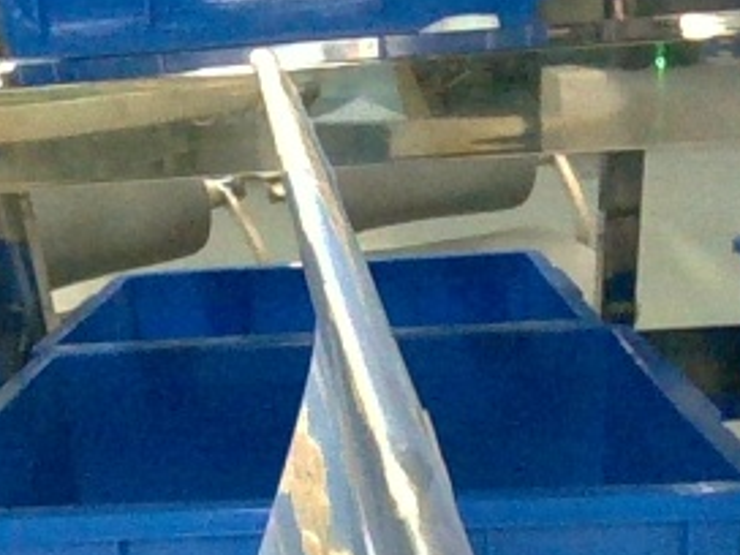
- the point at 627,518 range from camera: 53.2 cm
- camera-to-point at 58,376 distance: 85.8 cm
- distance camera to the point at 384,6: 65.7 cm
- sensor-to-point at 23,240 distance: 112.9 cm
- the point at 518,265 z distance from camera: 114.9 cm
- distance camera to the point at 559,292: 99.0 cm
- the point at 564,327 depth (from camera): 85.8 cm
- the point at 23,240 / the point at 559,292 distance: 54.6 cm
